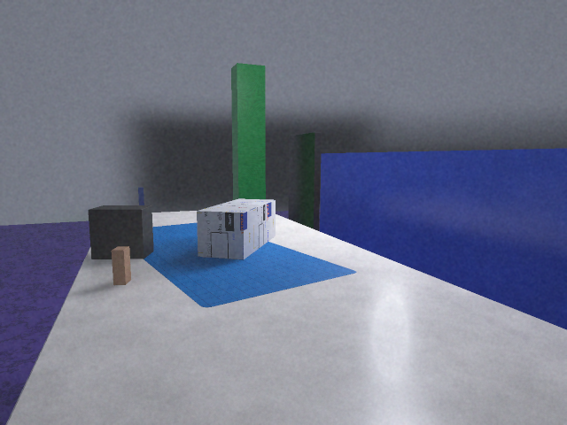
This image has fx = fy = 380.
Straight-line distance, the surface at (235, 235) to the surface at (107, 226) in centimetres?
24.1
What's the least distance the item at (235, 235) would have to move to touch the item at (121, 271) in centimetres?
16.2
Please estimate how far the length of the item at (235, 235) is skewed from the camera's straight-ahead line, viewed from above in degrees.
14
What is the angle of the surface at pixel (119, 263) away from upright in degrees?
0
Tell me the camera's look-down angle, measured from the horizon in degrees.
8
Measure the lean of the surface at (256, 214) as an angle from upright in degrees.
0
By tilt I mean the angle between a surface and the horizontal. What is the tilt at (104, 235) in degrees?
90
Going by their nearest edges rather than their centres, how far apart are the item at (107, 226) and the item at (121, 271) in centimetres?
12.6
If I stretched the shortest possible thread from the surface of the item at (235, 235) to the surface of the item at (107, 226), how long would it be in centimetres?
10.0
